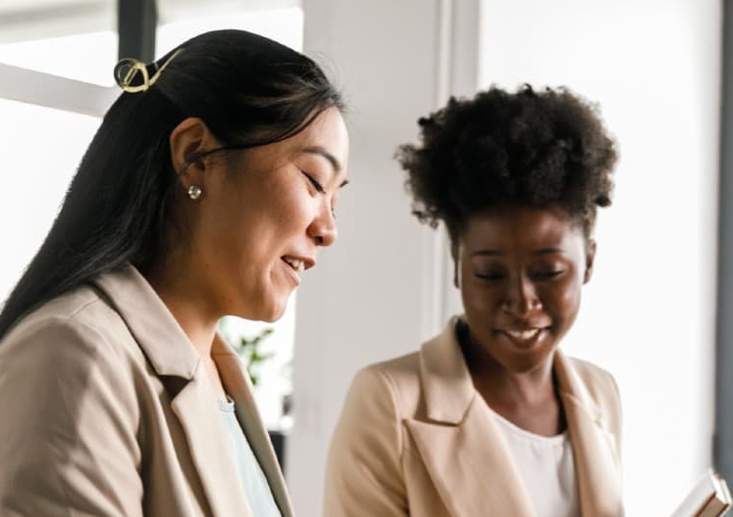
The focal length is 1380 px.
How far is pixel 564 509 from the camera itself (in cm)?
227

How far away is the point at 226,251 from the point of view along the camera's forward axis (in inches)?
55.3

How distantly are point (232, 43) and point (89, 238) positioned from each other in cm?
25

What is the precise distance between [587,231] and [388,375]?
436 mm

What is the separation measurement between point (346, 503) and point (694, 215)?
7.38 feet

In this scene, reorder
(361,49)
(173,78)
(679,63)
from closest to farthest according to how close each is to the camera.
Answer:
(173,78) → (361,49) → (679,63)

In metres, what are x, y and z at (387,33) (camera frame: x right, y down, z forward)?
(0.05, -0.54, 3.37)

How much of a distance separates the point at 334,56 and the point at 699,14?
1.31 meters

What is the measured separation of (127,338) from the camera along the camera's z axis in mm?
1279

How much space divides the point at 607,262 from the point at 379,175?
0.66 metres

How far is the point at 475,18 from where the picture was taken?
10.5 ft

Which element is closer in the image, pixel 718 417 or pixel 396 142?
pixel 396 142

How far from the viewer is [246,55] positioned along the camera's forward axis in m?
1.42

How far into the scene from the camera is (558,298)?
2.24 metres

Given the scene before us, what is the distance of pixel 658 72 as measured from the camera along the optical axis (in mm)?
3913

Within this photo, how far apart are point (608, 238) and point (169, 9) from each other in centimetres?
170

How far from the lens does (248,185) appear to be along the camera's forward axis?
1402 mm

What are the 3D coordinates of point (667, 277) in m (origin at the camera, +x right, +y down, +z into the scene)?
(0.86, 0.05, 3.89)

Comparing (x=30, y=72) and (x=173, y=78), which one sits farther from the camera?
(x=30, y=72)

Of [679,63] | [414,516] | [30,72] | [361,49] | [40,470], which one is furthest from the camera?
[679,63]

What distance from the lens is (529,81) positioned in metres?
3.34

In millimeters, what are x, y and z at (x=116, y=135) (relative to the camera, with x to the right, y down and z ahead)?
(-253, -124, 1423)

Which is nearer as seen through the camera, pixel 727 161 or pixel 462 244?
pixel 462 244
